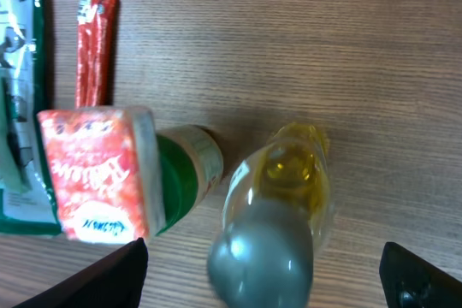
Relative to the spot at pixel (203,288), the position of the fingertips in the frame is higher.
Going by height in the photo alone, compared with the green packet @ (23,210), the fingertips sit lower.
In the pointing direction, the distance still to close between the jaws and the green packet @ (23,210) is 6 inches.
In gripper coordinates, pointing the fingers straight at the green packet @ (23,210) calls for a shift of 10 inches to the left and 4 inches down.
